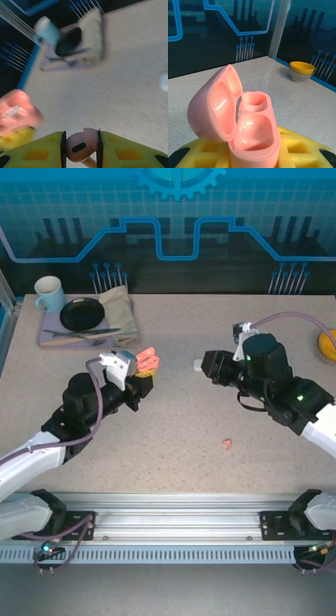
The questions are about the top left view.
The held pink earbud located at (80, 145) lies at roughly 8.1 centimetres from the camera.
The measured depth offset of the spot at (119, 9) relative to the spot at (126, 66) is 12.8 centimetres.
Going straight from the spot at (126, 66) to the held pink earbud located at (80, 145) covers 39.8 centimetres.
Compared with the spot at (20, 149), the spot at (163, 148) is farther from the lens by 24.7 centimetres.
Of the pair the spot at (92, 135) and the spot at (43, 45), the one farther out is the spot at (43, 45).
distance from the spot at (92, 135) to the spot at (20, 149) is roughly 3.7 centimetres
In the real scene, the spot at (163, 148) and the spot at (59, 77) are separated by 41.8 centimetres, point to point.
